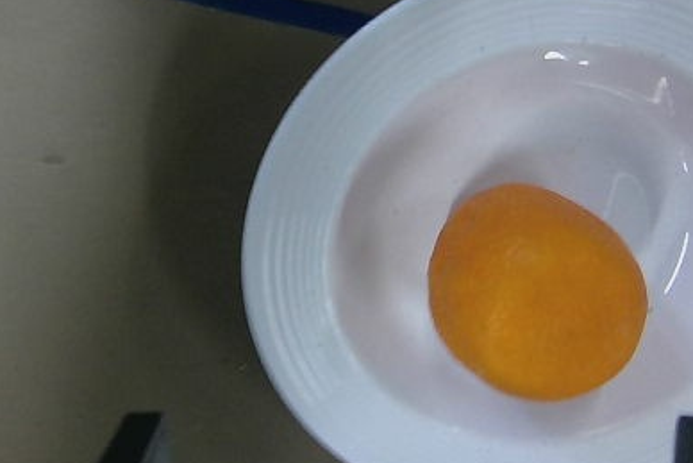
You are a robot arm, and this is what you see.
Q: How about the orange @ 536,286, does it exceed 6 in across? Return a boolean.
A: False
